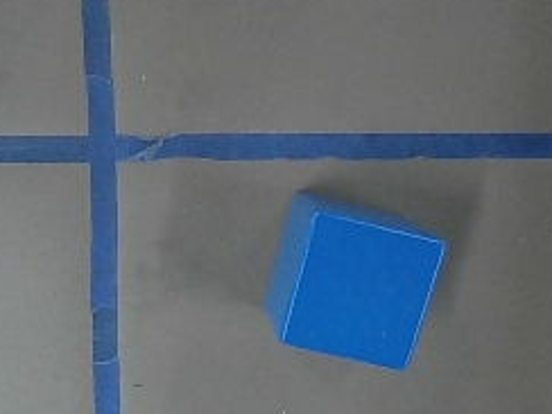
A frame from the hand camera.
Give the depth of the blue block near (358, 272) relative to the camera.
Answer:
Looking through the camera, the blue block near (358, 272) is about 36.5 cm away.
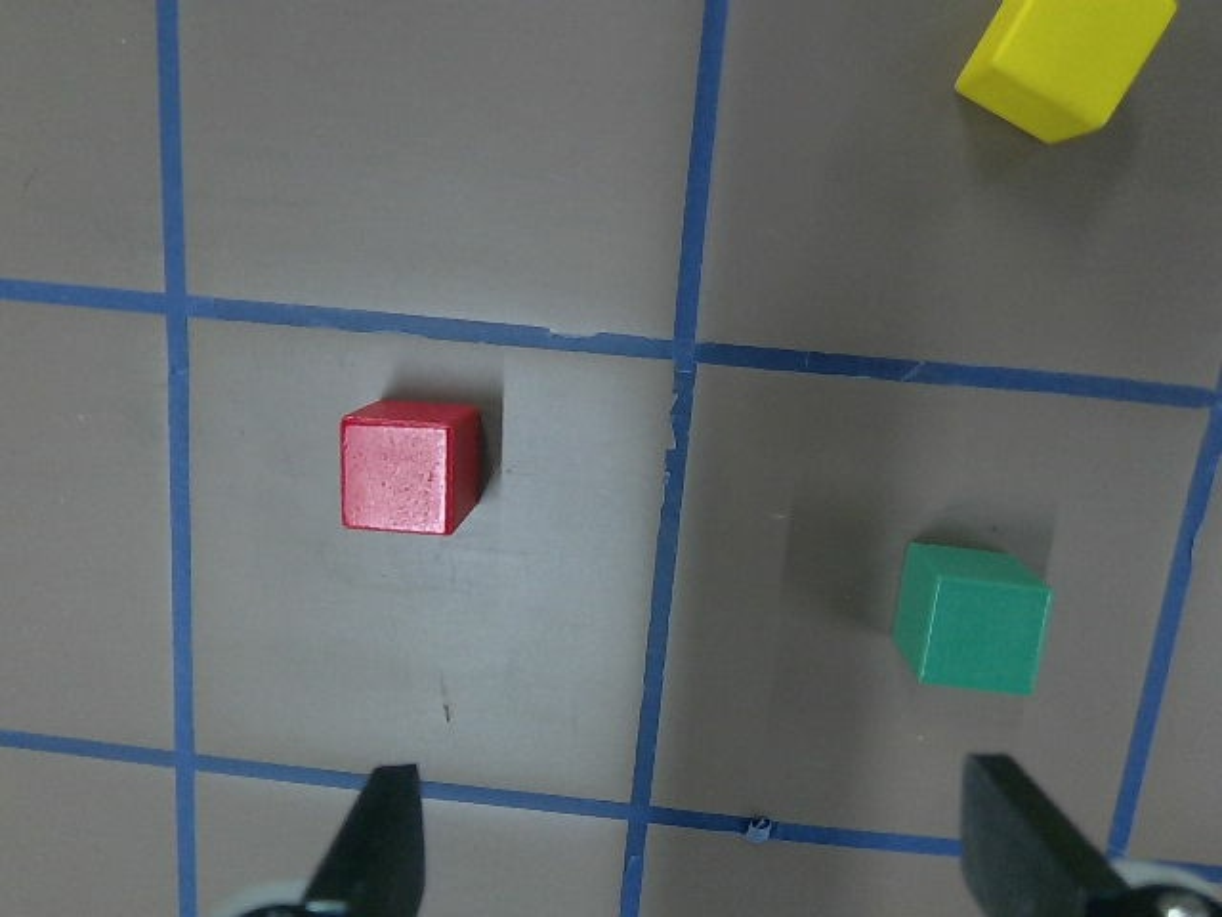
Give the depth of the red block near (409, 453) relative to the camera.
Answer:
Looking through the camera, the red block near (409, 453) is about 36.5 cm away.
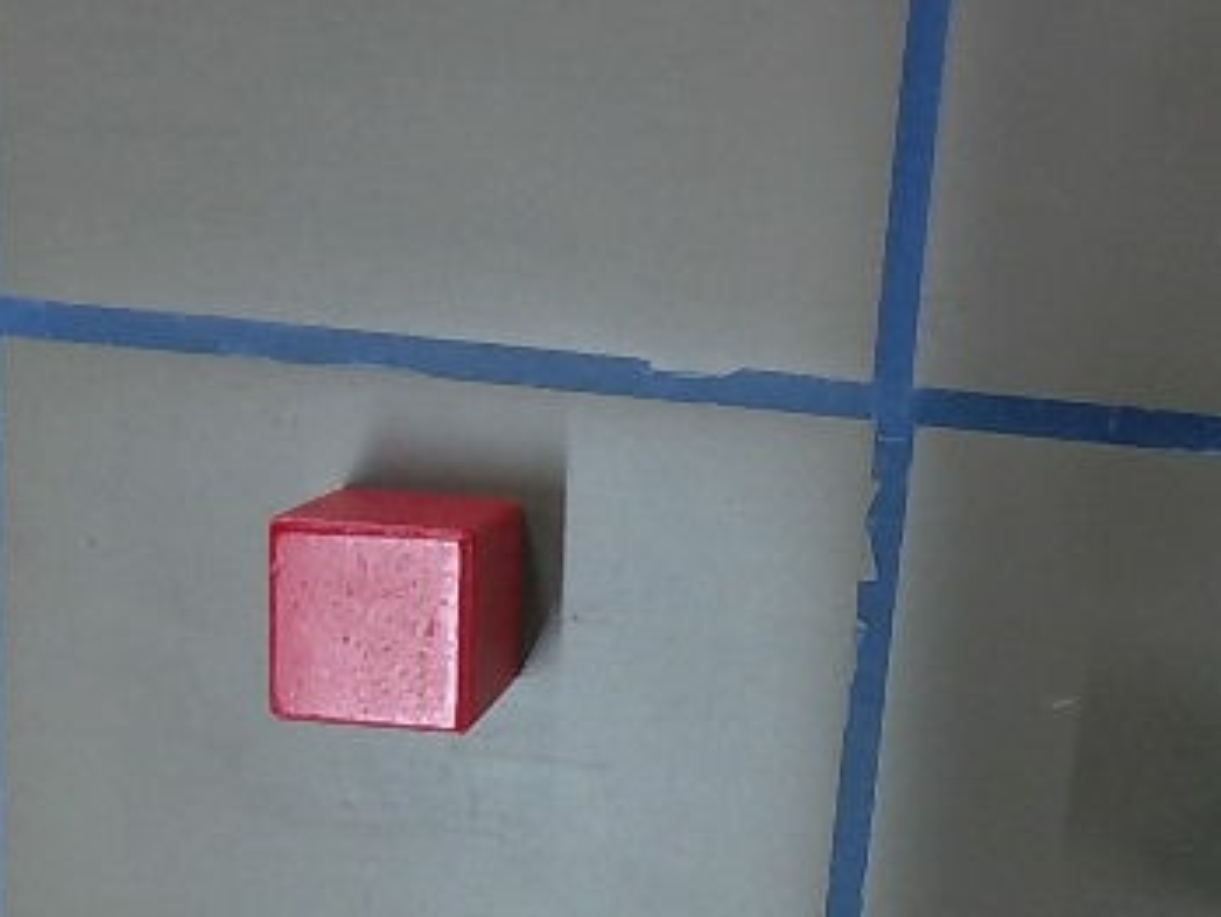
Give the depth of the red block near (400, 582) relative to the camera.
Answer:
Looking through the camera, the red block near (400, 582) is about 37.1 cm away.
